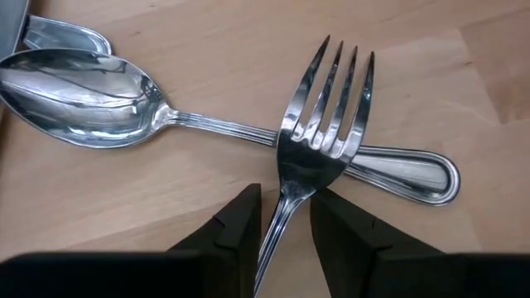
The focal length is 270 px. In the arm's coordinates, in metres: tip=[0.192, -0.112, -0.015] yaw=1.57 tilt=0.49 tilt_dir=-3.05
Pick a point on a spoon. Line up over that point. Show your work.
Spoon: at (92, 95)
Spot straight below the gripper: (290, 192)
Gap right in the picture ~ -0.081 m
Gap up in the picture ~ 0.040 m
Picture right, in the arm's axes = (cos(yaw), sin(yaw)) = (cos(1.57), sin(1.57)) = (0.001, 1.000)
Picture up, in the arm's axes = (-sin(yaw), cos(yaw)) = (-1.000, 0.001)
Move = gap right * picture right + gap up * picture up = -0.081 * (0.001, 1.000) + 0.040 * (-1.000, 0.001) = (-0.040, -0.081) m
Goal = tip + move = (0.192, -0.112) + (-0.040, -0.081) = (0.152, -0.193) m
Distance to move = sqrt((-0.040)**2 + (-0.081)**2) = 0.090 m
Lined up to begin with (within 0.02 m)? 0.090 >= 0.02, so no
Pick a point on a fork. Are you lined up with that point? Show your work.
Fork: at (316, 122)
Spot straight below the gripper: (290, 192)
Gap right in the picture ~ 0.010 m
Gap up in the picture ~ 0.027 m
Picture right, in the arm's axes = (cos(yaw), sin(yaw)) = (cos(1.57), sin(1.57)) = (0.001, 1.000)
Picture up, in the arm's axes = (-sin(yaw), cos(yaw)) = (-1.000, 0.001)
Move = gap right * picture right + gap up * picture up = 0.010 * (0.001, 1.000) + 0.027 * (-1.000, 0.001) = (-0.027, 0.010) m
Goal = tip + move = (0.192, -0.112) + (-0.027, 0.010) = (0.165, -0.102) m
Distance to move = sqrt((-0.027)**2 + 0.010**2) = 0.029 m
Lined up (within 0.02 m)? 0.029 >= 0.02, so no
